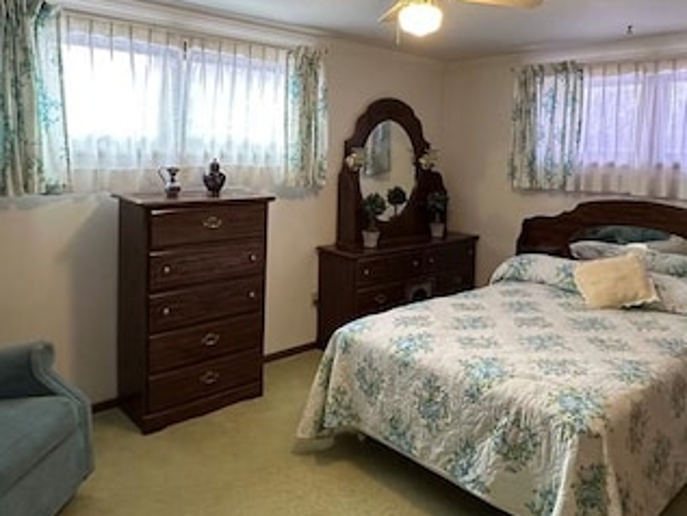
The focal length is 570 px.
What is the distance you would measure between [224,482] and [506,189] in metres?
3.12

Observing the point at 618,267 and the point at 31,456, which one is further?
the point at 618,267

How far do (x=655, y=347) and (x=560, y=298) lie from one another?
2.77ft

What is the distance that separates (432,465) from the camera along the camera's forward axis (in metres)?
2.49

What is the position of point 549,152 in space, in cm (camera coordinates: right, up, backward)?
(160, 83, -427)

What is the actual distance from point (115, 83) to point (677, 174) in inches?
141

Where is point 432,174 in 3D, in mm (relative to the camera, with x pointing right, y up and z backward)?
(787, 745, -4873)

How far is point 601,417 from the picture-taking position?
1.99 metres

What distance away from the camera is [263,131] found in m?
3.88

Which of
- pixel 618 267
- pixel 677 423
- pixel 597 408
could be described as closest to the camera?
pixel 597 408

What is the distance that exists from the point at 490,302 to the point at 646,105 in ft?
6.08

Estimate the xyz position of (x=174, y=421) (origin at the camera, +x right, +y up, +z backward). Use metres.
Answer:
(-0.92, -0.88, -3.35)

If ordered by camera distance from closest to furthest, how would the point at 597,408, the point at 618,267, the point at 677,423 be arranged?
the point at 597,408, the point at 677,423, the point at 618,267

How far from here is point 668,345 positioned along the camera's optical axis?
102 inches

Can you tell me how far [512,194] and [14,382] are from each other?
3.63 meters

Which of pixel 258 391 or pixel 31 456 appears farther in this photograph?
pixel 258 391

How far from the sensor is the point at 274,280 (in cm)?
419

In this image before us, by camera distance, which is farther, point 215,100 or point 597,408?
point 215,100

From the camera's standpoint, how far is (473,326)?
9.41 feet

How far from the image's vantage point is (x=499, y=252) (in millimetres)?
4819

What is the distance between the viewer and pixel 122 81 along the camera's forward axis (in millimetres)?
3261

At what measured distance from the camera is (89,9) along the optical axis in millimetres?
3070

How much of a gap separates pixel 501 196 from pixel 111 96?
306 cm
